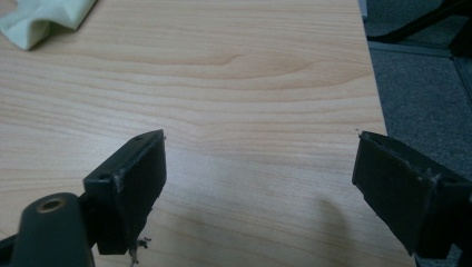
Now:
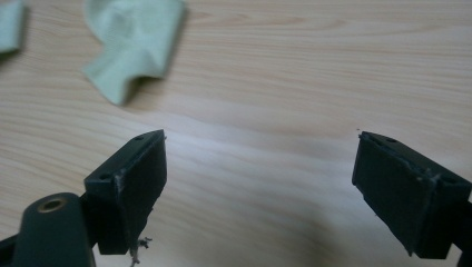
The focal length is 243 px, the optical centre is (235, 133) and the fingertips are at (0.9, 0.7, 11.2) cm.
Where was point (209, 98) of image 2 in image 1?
[117, 44]
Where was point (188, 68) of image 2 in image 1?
[103, 24]
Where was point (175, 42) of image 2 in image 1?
[93, 5]
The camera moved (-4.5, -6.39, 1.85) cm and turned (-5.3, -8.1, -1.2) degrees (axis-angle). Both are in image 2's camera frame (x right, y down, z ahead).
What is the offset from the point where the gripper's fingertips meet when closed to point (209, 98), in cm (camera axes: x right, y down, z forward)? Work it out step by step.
In image 1: (117, 44)
Lens distortion: small
With the camera's turn undone = (117, 44) rotated by (5.3, 8.1, 1.2) degrees = (155, 21)
Shift in y = 21 - 98 = -77 px
Pixels from centre = 21 - 133 = -112 px
Depth = (focal length * move down - pixels from centre * move ahead) / shift = (243 * (-6.39) - (-112) * 1.85) / (-77) = (-1552.77 - (-207.2)) / (-77) = -1345.57 / (-77) = 17.5 cm
Right of the camera = (x - centre x) * depth / focal length = (209 - 235) * 17.5 / 243 = -1.9 cm
Down from the camera = (y - centre y) * depth / focal length = (98 - 133) * 17.5 / 243 = -2.5 cm
Offset = (right, down, depth) - fingertips = (-1.9, -2.5, 17.5) - (0.9, 0.7, 11.2) = (-2.8, -3.2, 6.3) cm
Between the fingers? no
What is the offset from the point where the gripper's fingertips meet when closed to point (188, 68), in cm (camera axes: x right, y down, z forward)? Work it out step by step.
In image 1: (103, 24)
Lens distortion: small
With the camera's turn undone = (103, 24) rotated by (5.3, 8.1, 1.2) degrees = (142, 1)
Shift in y = 1 - 68 = -67 px
Pixels from centre = 1 - 133 = -132 px
Depth = (focal length * move down - pixels from centre * move ahead) / shift = (243 * (-6.39) - (-132) * 1.85) / (-67) = (-1552.77 - (-244.2)) / (-67) = -1308.57 / (-67) = 19.5 cm
Right of the camera = (x - centre x) * depth / focal length = (188 - 235) * 19.5 / 243 = -3.8 cm
Down from the camera = (y - centre y) * depth / focal length = (68 - 133) * 19.5 / 243 = -5.2 cm
Offset = (right, down, depth) - fingertips = (-3.8, -5.2, 19.5) - (0.9, 0.7, 11.2) = (-4.7, -5.9, 8.3) cm
Between the fingers? no
